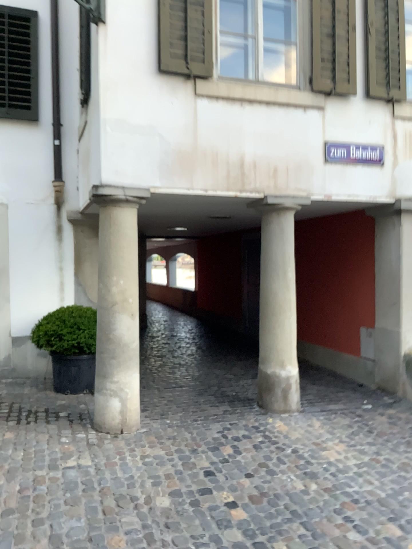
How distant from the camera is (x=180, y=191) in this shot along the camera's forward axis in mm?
4312

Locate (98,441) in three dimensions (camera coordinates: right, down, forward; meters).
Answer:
(-0.89, 1.45, 3.85)

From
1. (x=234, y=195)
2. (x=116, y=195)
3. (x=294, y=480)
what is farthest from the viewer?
(x=234, y=195)

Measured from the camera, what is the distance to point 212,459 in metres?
3.56

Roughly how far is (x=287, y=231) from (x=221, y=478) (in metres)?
2.48

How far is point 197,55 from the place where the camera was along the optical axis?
4398 mm

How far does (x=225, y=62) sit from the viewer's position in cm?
459

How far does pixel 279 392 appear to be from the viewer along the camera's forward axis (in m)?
4.69

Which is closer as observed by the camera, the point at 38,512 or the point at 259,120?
the point at 38,512

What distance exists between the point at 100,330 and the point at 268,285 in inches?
68.0

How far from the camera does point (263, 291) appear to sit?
476 centimetres

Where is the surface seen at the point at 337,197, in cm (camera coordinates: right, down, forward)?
(139, -75, 488)

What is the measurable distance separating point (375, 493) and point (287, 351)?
1.82m

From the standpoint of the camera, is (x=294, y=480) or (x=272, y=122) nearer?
(x=294, y=480)

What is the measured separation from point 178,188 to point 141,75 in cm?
108

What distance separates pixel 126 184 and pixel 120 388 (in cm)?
182

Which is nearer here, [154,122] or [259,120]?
[154,122]

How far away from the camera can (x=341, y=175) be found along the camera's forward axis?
492cm

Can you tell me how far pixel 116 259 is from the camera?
4.12 m

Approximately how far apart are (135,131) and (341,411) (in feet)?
11.2

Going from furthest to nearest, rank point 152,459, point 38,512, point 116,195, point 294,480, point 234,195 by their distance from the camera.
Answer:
1. point 234,195
2. point 116,195
3. point 152,459
4. point 294,480
5. point 38,512

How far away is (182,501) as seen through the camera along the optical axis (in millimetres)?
2943

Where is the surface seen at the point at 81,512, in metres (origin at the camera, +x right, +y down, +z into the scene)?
(-0.75, 1.47, 2.79)
